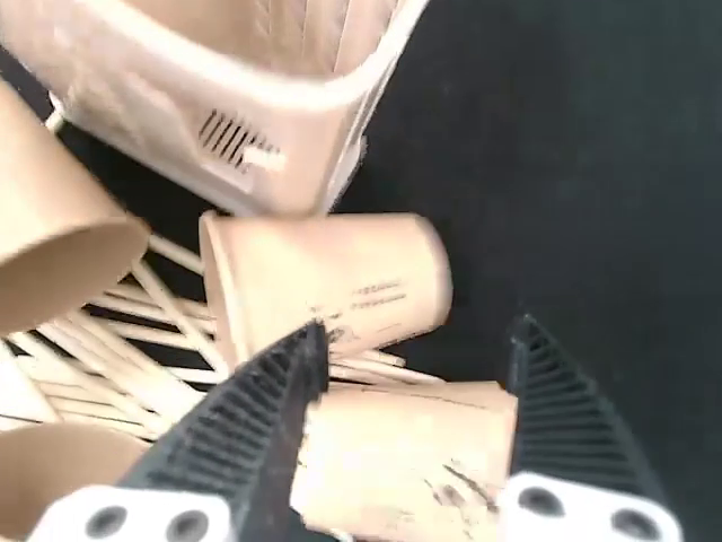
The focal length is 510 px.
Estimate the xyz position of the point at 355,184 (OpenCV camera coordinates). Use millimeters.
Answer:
(1, -40, 260)

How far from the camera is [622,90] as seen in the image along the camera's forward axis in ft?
0.91

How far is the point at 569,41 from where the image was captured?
278 mm

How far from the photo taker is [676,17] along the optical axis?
0.28 meters

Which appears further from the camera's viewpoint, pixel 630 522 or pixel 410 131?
pixel 410 131

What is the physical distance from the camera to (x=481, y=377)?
258mm

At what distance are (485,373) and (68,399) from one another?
0.648 ft

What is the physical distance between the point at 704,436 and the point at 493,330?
12.7cm

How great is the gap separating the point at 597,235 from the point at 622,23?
0.384 feet

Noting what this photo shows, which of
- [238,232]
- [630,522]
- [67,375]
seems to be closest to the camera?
[630,522]

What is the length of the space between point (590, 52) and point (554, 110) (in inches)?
1.53

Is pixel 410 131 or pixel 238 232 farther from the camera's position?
pixel 410 131

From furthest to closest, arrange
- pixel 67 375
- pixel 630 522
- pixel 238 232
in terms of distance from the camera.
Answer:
pixel 67 375 → pixel 238 232 → pixel 630 522

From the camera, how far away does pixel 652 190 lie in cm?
27.6

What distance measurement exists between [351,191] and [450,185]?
0.170ft

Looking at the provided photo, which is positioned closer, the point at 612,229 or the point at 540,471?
the point at 540,471

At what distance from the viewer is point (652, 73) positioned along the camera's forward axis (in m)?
0.28

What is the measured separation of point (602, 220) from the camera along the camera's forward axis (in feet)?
0.89

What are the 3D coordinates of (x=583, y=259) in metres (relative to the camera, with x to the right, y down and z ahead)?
(0.120, -0.003, 0.269)

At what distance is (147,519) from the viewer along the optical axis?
2.93 inches

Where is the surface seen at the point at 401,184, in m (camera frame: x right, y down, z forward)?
(0.024, -0.041, 0.263)

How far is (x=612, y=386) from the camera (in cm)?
26.7
